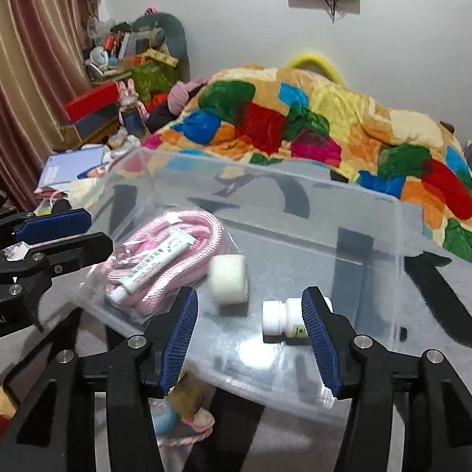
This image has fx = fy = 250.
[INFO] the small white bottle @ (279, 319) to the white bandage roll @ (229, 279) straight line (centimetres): 4
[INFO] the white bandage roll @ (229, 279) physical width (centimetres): 3
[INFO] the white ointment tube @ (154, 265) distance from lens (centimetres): 19
